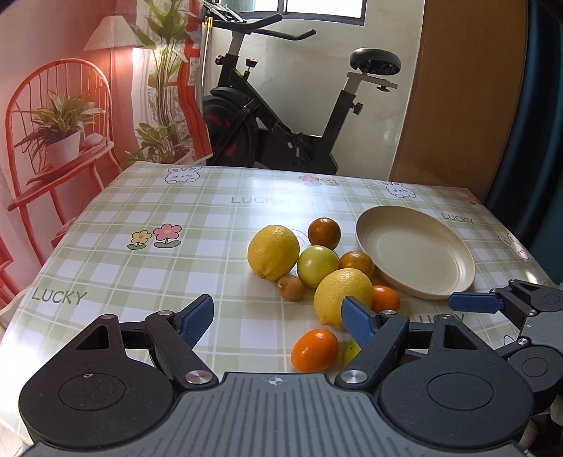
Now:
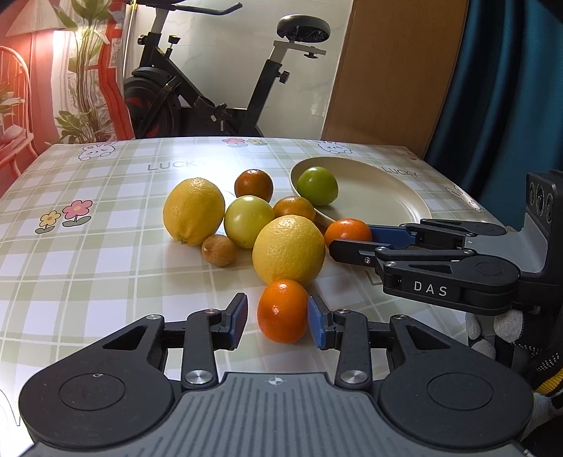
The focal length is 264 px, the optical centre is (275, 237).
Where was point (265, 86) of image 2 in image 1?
[339, 116]
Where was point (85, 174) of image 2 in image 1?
[173, 198]
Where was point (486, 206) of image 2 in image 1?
[535, 253]
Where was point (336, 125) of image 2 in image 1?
[405, 162]
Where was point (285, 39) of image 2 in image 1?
[358, 70]
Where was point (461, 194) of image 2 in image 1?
[513, 242]
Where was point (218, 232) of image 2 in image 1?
[292, 273]
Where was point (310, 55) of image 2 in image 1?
[382, 87]
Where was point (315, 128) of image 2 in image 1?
[386, 159]
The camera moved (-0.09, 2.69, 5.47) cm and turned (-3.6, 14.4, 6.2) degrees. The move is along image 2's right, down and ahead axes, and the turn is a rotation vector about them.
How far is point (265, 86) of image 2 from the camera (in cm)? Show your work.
Same point in image 1: (339, 116)
Lens distortion: too large to triangulate
Depth ≈ 91.0 cm
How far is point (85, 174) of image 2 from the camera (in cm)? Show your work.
Same point in image 1: (173, 198)
Lens distortion: too large to triangulate
Depth ≈ 30.5 cm
